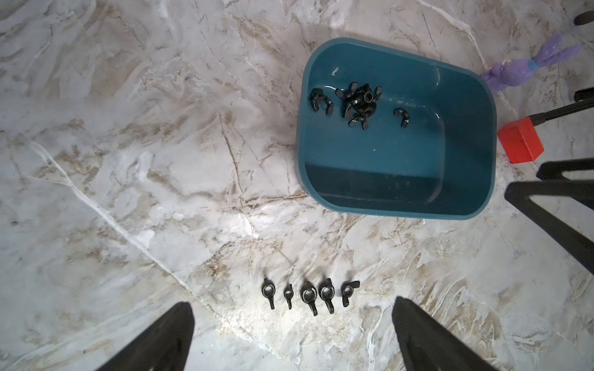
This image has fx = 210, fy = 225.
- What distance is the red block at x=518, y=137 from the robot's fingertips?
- 42.2 cm.
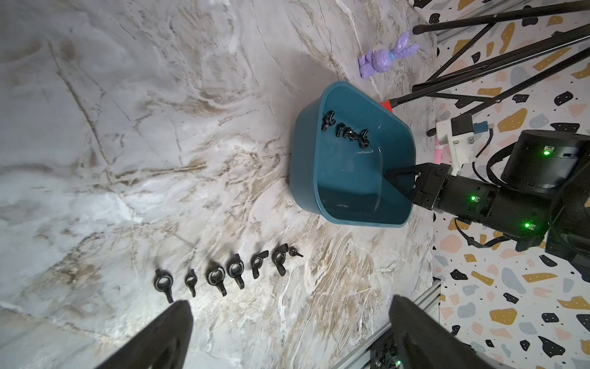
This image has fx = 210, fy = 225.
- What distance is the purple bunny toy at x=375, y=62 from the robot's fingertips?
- 39.2 cm.
